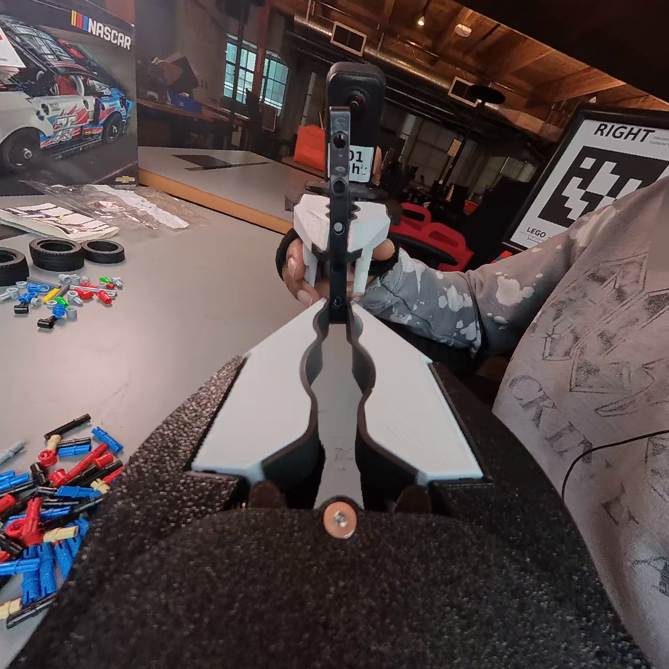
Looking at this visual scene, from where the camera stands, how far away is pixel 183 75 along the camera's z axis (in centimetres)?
282.5

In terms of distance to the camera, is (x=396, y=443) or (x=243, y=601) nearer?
(x=243, y=601)

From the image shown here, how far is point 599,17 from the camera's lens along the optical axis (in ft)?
8.708

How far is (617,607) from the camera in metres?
0.190

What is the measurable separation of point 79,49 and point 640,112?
0.953 meters

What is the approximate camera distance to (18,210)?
38.3cm

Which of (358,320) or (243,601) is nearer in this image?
(243,601)

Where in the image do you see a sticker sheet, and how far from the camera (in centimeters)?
(56, 221), 39.2 centimeters

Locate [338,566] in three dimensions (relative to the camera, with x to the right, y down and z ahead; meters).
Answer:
(0.001, 0.037, 0.046)

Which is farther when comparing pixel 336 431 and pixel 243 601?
pixel 336 431

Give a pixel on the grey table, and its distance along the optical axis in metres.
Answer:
(172, 324), 0.315 metres

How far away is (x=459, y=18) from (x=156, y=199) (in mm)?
6117

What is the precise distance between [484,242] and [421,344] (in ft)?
2.952

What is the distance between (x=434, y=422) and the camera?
2.93 inches

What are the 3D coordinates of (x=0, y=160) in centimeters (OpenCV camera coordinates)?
(-45.6, -23.7, 40.1)

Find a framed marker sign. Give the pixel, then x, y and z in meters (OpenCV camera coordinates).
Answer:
[606,174], at (0.553, -0.325, 0.580)

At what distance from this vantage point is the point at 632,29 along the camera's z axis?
2.667 m

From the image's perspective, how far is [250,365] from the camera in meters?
0.093

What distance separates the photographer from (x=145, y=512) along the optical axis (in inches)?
2.24

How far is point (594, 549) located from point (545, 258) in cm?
29.8

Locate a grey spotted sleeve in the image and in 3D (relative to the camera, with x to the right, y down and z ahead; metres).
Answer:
(423, 297), at (0.119, -0.049, 0.387)
